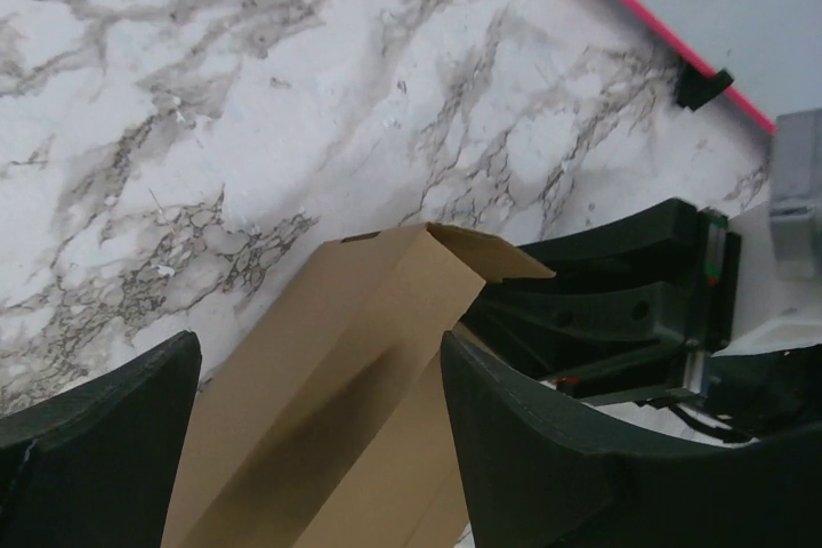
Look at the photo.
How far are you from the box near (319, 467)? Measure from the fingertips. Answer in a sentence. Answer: The box near (319, 467) lies roughly 4.4 centimetres from the fingertips.
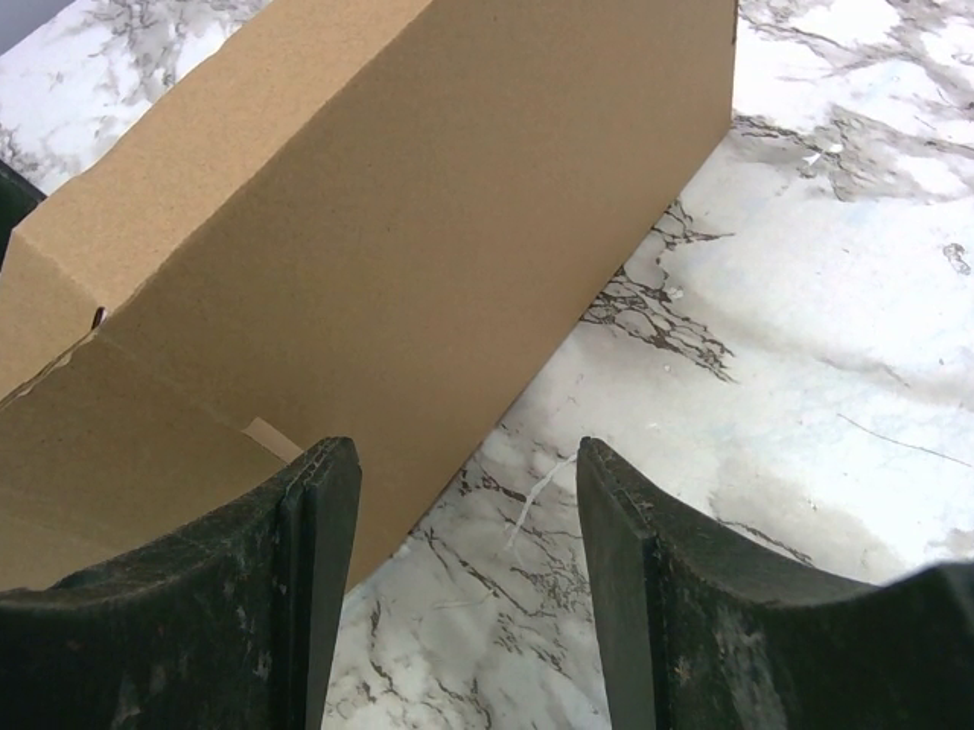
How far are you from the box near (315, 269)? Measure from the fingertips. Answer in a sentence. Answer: The box near (315, 269) lies roughly 5.2 centimetres from the fingertips.
